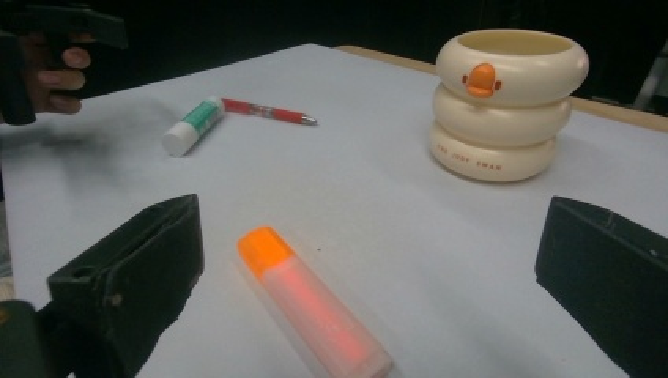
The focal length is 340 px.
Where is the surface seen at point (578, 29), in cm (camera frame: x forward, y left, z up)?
(152.1, -109.8, 71.4)

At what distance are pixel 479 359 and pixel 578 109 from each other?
1.296ft

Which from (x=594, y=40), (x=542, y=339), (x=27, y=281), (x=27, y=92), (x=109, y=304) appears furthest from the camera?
(x=594, y=40)

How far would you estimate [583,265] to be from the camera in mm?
76

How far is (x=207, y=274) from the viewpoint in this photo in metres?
0.214

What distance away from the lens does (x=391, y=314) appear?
186 millimetres

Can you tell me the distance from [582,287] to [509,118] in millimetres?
191

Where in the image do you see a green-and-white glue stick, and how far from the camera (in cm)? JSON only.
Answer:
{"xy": [192, 126], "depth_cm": 34.2}

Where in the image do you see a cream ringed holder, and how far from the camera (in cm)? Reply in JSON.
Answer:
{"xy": [509, 103], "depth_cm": 23.3}

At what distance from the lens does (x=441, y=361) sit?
16.4 cm

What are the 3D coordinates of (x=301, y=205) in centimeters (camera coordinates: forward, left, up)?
(26.6, 2.5, -1.3)

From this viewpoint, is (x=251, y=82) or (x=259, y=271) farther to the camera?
(x=251, y=82)

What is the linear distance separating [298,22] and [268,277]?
126.0 cm

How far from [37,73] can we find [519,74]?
41.5 cm

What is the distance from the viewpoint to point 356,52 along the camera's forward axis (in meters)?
0.674

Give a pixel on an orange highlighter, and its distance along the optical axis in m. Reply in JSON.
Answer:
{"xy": [311, 304], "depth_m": 0.176}

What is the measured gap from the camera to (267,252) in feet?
0.674

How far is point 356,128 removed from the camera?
1.211ft

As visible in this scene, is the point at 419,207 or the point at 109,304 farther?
the point at 419,207

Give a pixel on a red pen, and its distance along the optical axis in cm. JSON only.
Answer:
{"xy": [268, 112], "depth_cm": 39.6}

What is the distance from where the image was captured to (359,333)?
165mm
